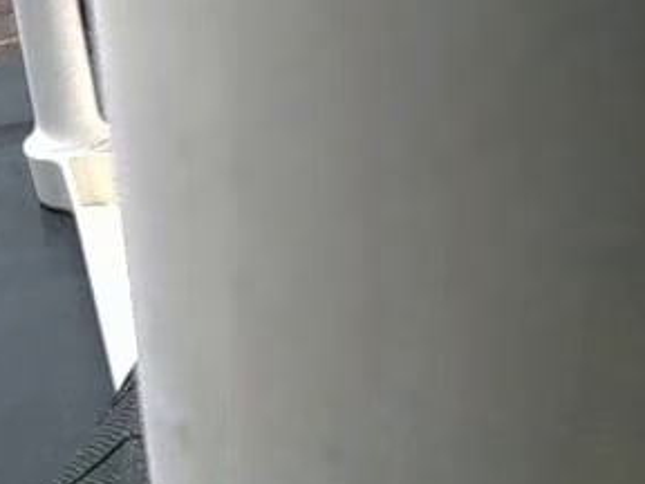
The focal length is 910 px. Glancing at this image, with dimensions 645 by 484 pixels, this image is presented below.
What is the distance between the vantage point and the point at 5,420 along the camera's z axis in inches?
15.05

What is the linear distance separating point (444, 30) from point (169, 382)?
0.028m

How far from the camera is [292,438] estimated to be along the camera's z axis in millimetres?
52

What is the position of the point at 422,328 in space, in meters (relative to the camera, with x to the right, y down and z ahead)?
(0.005, 0.004, 0.047)

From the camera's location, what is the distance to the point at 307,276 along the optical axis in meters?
0.047

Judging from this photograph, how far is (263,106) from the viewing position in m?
0.044

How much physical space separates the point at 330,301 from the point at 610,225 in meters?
0.014

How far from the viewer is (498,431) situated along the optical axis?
4.9 centimetres

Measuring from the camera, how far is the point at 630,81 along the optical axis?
1.59 inches

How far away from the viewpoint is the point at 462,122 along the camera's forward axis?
0.042 meters

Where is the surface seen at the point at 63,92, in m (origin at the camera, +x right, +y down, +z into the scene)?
(-0.151, -0.087, 0.516)

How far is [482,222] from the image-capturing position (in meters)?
0.044

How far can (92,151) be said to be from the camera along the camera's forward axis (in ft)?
1.714

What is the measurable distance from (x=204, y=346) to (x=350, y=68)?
0.019 meters

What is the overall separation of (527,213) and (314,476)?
20mm

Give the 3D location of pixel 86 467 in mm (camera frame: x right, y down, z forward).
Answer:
(-20, 19, 77)
